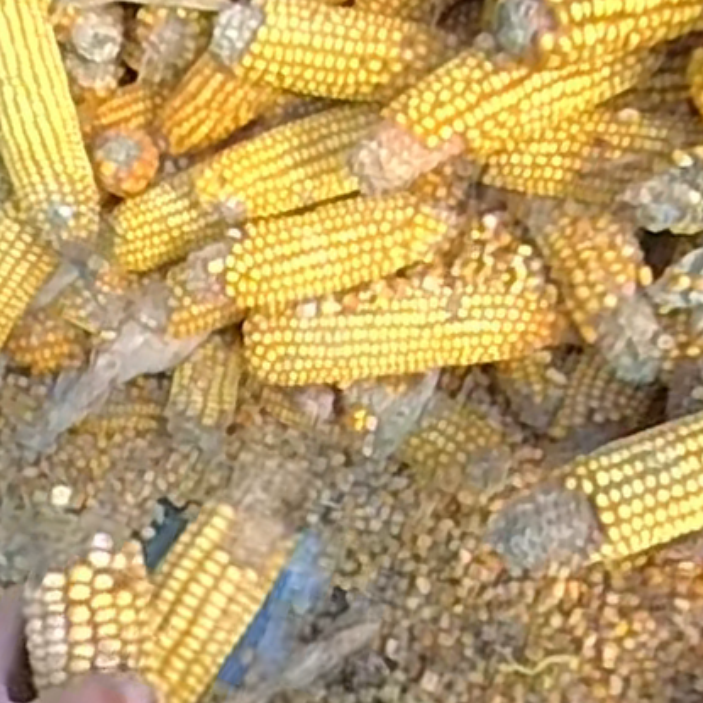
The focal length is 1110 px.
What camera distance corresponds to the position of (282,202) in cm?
61.8

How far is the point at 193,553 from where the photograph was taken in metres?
0.456

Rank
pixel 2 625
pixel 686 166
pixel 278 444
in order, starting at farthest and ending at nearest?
1. pixel 278 444
2. pixel 686 166
3. pixel 2 625

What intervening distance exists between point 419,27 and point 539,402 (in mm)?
222

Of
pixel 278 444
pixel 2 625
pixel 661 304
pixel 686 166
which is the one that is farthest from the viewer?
pixel 278 444

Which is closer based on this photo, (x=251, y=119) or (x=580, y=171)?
(x=580, y=171)

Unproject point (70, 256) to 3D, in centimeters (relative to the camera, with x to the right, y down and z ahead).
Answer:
(-16.3, -5.5, 63.3)

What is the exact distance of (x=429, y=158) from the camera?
1.760ft

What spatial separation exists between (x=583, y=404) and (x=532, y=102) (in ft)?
0.600

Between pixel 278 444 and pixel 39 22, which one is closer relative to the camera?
pixel 39 22

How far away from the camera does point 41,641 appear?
1.299 feet

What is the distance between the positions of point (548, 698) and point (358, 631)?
11.6 cm

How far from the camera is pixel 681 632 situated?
656mm

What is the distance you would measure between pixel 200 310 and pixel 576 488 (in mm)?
254

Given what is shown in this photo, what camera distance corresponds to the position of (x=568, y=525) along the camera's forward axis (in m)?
0.540

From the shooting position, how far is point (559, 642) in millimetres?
669

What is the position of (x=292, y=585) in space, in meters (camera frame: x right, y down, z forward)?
(-0.038, 0.150, 0.722)

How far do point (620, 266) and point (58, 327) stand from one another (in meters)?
0.372

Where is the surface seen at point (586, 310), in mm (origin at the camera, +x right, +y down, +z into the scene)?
(124, -22, 595)

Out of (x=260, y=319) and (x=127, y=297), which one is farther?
(x=127, y=297)

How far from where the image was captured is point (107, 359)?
69.7 cm

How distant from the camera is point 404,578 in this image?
712mm

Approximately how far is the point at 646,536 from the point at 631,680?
0.164m
